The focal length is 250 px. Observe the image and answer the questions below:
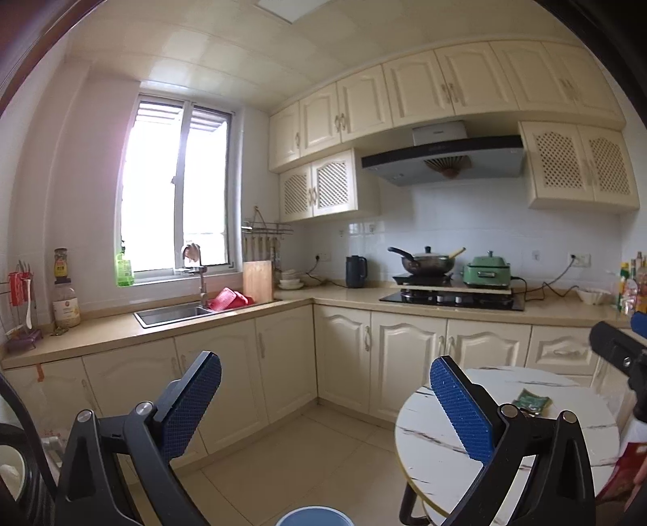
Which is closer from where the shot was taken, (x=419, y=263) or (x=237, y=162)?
(x=419, y=263)

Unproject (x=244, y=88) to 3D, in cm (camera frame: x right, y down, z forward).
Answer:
(-66.8, -158.5, 152.0)

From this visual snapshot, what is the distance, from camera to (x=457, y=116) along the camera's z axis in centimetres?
102.0

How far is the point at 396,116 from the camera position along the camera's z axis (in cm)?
123.8

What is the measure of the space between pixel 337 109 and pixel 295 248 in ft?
3.907

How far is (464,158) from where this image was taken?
1096mm

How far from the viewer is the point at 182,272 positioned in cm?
136.8

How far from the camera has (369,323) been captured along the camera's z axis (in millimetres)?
1304

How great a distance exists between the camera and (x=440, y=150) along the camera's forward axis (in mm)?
1068

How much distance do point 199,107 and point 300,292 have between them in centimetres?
178.6

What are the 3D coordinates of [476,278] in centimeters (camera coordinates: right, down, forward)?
(69.4, -3.0, 104.3)

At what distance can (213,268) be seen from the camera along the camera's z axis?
1.672 meters

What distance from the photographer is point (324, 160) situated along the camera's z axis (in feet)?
5.710

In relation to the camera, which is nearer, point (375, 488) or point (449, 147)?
point (375, 488)

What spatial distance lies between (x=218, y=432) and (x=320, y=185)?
170.7cm

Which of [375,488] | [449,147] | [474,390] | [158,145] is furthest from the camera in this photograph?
[158,145]

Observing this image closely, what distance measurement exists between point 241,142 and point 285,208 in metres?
0.681
